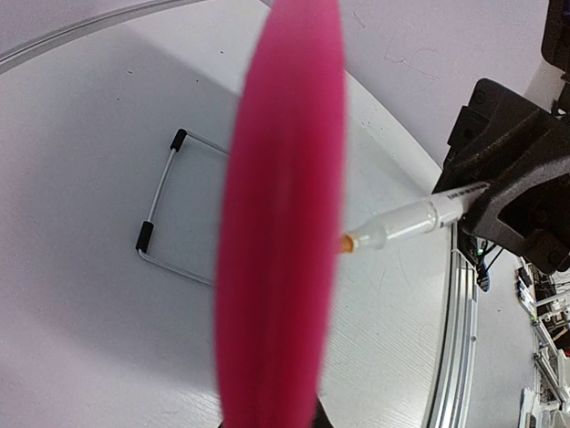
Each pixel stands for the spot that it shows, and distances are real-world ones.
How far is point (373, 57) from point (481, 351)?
68.1cm

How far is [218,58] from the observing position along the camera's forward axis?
1.433ft

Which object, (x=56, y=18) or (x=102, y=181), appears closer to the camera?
(x=102, y=181)

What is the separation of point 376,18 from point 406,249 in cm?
51.6

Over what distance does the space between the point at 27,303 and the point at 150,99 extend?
0.859 ft

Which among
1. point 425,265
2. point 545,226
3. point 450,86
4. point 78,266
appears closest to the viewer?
point 545,226

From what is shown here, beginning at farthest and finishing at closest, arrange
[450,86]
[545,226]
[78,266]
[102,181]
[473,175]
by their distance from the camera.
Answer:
[450,86], [102,181], [78,266], [545,226], [473,175]

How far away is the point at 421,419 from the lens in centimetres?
33.7

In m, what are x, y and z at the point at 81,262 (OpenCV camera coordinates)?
(-0.169, 0.041, 0.219)

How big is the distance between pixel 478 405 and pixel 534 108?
53.7cm

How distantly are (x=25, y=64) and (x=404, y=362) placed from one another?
2.019 ft

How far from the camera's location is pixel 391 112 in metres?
0.73

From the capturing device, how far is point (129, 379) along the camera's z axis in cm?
20.0

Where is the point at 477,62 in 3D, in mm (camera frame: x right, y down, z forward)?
(441, -342, 557)

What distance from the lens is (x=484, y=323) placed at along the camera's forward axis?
52.0cm

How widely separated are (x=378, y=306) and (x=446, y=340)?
16.9cm

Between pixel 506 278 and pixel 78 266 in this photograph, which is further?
pixel 506 278

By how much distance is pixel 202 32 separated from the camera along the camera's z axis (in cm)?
45.3

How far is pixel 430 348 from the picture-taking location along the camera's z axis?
0.41 meters

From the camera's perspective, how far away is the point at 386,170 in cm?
55.4

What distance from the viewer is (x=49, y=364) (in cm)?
16.9

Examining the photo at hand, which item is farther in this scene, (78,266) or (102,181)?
(102,181)

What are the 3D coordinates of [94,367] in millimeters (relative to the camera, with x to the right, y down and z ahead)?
(-147, 120, 189)
